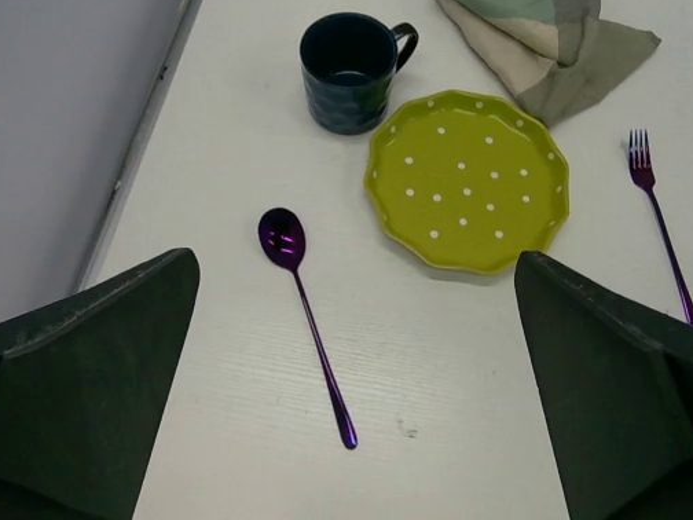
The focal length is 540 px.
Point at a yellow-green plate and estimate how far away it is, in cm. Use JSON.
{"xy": [468, 180], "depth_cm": 51.3}
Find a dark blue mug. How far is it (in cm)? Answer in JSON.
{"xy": [348, 72], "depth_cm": 54.7}
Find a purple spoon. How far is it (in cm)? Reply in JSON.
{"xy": [281, 237], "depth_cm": 46.9}
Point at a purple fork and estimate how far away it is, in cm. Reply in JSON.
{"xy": [660, 220], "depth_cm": 50.8}
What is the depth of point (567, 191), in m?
0.498
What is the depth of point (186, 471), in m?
0.404
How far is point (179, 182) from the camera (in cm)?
50.8
